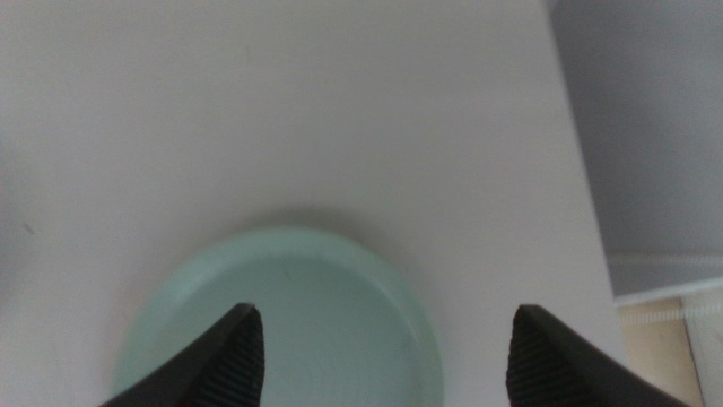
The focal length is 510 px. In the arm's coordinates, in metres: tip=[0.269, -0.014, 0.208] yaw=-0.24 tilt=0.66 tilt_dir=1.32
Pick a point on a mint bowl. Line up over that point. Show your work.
Mint bowl: pixel (293, 328)
Going straight down, the gripper lands at: (368, 355)
Error right in the picture ≈ -0.046 m
Error up in the picture ≈ 0.016 m
Picture right, in the arm's axes = (cos(yaw), sin(yaw)) = (cos(-0.24), sin(-0.24)) = (0.971, -0.238)
Picture up, in the arm's axes = (-sin(yaw), cos(yaw)) = (0.238, 0.971)
Move = error right · picture right + error up · picture up = -0.046 · (0.971, -0.238) + 0.016 · (0.238, 0.971) = (-0.041, 0.026) m
Target = tip + move = (0.269, -0.014) + (-0.041, 0.026) = (0.228, 0.012) m
Length of the move = √((-0.041)² + 0.026²) = 0.049 m
Lined up before the move (within 0.02 m)? 0.049 ≥ 0.02, so no
